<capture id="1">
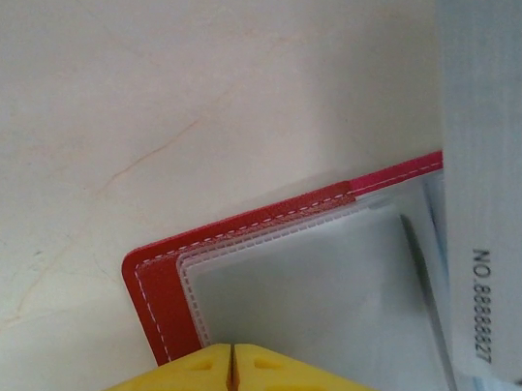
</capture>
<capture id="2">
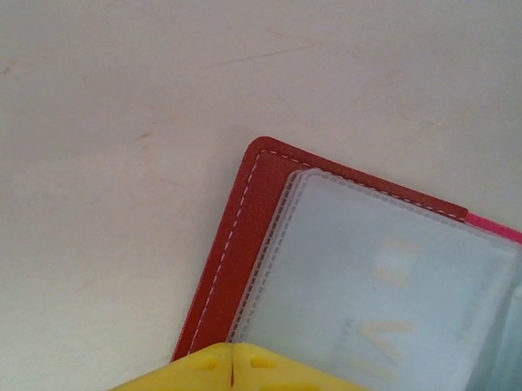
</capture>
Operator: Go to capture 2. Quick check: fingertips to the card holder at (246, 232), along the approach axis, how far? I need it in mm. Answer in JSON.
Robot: {"value_mm": 15}
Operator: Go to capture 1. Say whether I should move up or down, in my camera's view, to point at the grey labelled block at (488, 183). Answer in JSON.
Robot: {"value": "up"}
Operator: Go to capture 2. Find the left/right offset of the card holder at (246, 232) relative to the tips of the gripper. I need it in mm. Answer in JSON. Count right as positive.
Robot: {"right_mm": 3}
